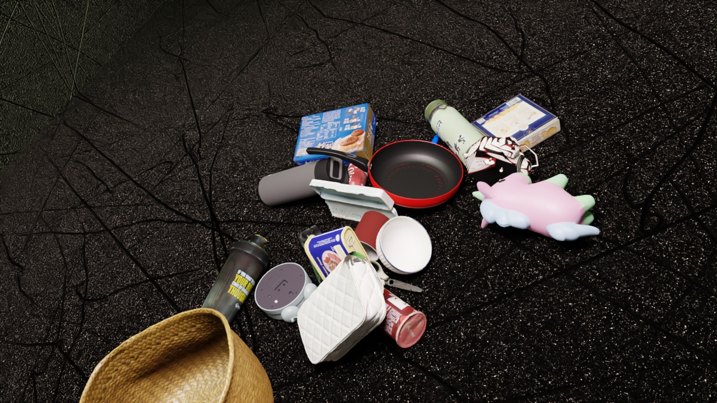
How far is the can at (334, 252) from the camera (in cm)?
105.8
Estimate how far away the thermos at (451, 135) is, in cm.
123.5
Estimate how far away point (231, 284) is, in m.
1.113
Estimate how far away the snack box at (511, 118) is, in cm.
119.4
